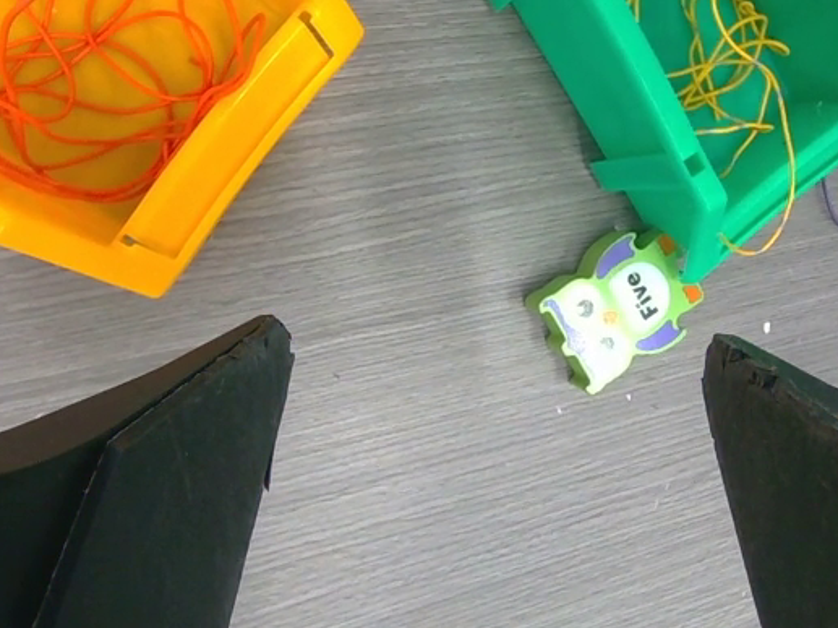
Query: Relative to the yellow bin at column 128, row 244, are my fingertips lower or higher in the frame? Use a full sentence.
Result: The fingertips are lower in the frame.
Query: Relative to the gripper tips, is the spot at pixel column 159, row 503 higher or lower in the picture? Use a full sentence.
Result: The spot at pixel column 159, row 503 is lower in the picture.
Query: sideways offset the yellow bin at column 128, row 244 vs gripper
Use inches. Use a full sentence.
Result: Taken left-right from the claw, the yellow bin at column 128, row 244 is located 4.5in left.
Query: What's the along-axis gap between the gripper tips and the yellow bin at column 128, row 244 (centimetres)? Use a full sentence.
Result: The remaining forward travel before the fingers are even with the yellow bin at column 128, row 244 is 6.2cm.
